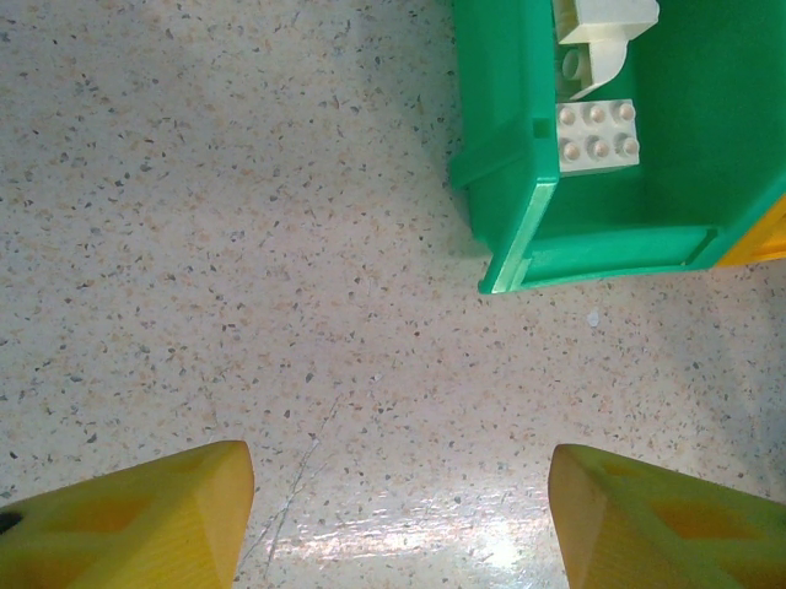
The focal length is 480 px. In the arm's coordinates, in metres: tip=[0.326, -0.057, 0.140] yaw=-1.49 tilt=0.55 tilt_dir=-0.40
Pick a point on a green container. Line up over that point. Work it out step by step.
Green container: pixel (703, 76)
Where the gripper would land: (323, 371)
Error right in the image ≈ 0.164 m
Error up in the image ≈ 0.135 m
Image right, in the arm's axes = (cos(yaw), sin(yaw)) = (cos(-1.49), sin(-1.49)) = (0.081, -0.997)
Image up, in the arm's axes = (-sin(yaw), cos(yaw)) = (0.997, 0.081)
Move = error right · image right + error up · image up = 0.164 · (0.081, -0.997) + 0.135 · (0.997, 0.081) = (0.148, -0.153) m
Goal = tip + move = (0.326, -0.057) + (0.148, -0.153) = (0.474, -0.210) m
Distance to move = √(0.148² + (-0.153)²) = 0.213 m
Lined up before moving (within 0.02 m)? 0.213 ≥ 0.02, so no
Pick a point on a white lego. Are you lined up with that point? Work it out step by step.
White lego: pixel (596, 131)
Where the gripper would land: (323, 371)
Error right in the image ≈ 0.123 m
Error up in the image ≈ 0.112 m
Image right, in the arm's axes = (cos(yaw), sin(yaw)) = (cos(-1.49), sin(-1.49)) = (0.081, -0.997)
Image up, in the arm's axes = (-sin(yaw), cos(yaw)) = (0.997, 0.081)
Move = error right · image right + error up · image up = 0.123 · (0.081, -0.997) + 0.112 · (0.997, 0.081) = (0.122, -0.114) m
Goal = tip + move = (0.326, -0.057) + (0.122, -0.114) = (0.448, -0.171) m
Distance to move = √(0.122² + (-0.114)²) = 0.167 m
Lined up (within 0.02 m)? 0.167 ≥ 0.02, so no
